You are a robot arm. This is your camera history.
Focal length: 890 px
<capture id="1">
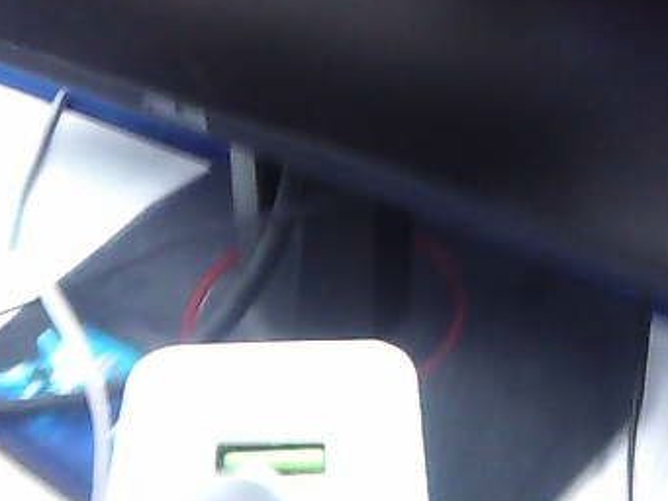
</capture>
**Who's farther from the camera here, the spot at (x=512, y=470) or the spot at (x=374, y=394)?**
the spot at (x=512, y=470)

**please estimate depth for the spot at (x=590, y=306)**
around 38 centimeters

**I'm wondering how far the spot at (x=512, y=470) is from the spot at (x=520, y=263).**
around 11 centimeters

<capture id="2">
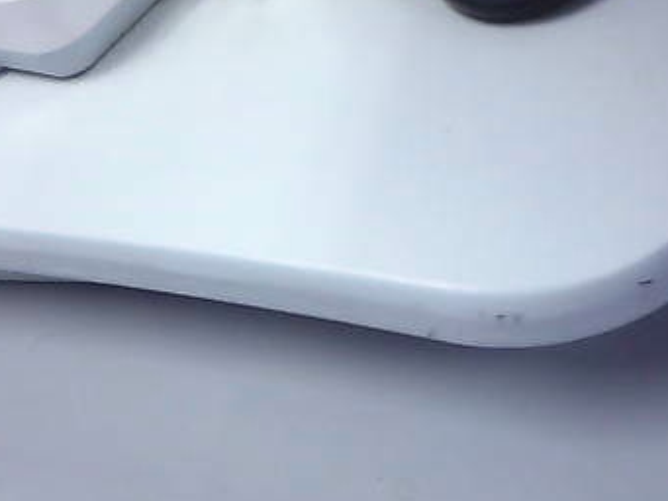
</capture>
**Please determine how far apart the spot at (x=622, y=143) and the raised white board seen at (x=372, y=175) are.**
around 5 centimeters

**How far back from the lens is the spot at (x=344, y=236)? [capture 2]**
around 18 centimeters

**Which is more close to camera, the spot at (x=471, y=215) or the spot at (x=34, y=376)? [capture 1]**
the spot at (x=471, y=215)

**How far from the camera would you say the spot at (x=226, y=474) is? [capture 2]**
around 21 centimeters

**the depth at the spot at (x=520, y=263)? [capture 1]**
around 41 centimeters

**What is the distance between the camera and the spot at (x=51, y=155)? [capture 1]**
around 55 centimeters

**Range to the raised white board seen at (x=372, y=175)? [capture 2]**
around 19 centimeters

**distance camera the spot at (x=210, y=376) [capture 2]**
around 23 centimeters

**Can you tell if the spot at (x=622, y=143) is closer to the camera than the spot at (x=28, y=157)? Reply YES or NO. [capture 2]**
YES

